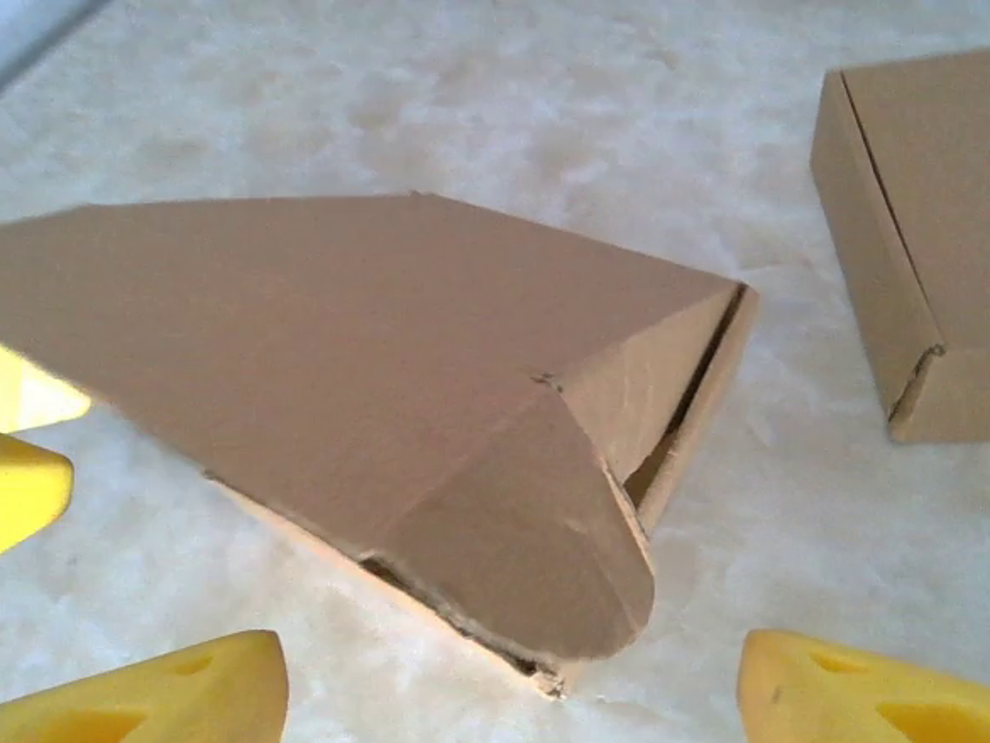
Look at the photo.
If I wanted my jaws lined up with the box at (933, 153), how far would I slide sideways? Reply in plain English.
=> 164 mm to the right, roughly.
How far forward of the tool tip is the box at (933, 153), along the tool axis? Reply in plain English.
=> 203 mm or so.
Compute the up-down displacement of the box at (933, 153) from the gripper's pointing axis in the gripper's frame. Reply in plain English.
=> A correction of 52 mm up.
